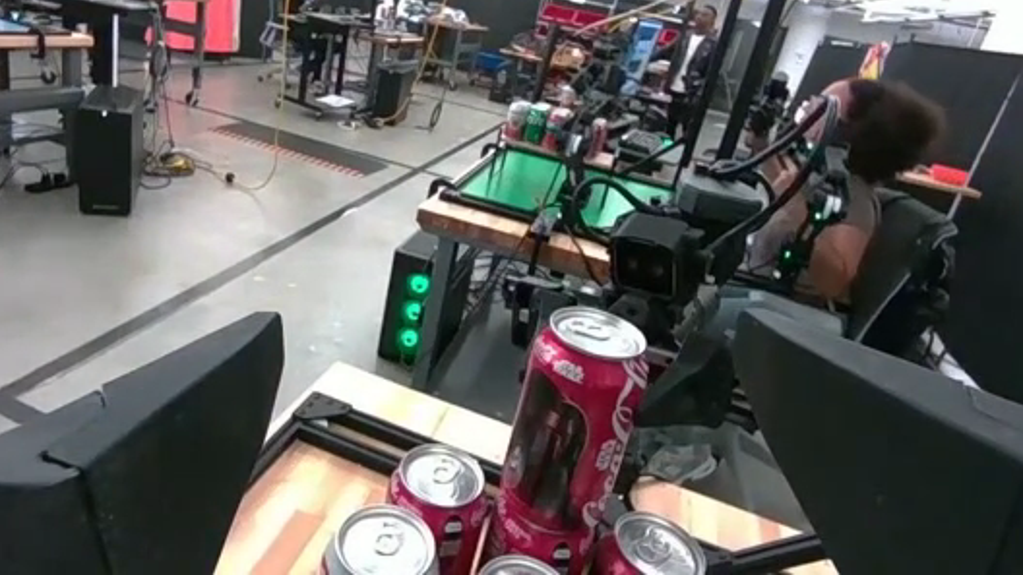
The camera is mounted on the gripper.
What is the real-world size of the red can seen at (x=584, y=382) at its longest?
~0.13 m
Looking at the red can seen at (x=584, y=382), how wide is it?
~0.06 m
